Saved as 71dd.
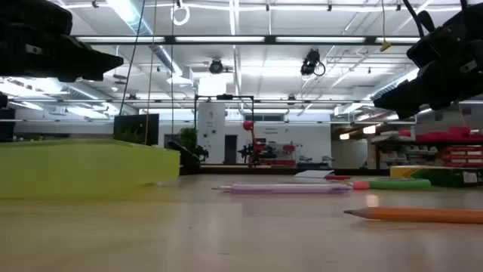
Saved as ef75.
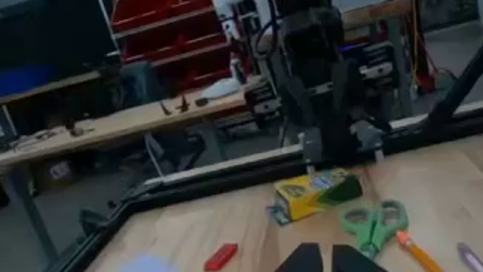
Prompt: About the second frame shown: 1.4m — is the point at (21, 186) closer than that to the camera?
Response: Nope

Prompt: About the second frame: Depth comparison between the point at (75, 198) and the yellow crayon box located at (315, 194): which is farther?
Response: The point at (75, 198)

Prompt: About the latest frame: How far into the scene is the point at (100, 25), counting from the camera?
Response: 5.14m

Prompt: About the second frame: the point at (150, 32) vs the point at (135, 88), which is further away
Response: The point at (150, 32)

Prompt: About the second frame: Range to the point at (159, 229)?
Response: 0.72m

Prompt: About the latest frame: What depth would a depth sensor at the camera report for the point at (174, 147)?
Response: 3.53m

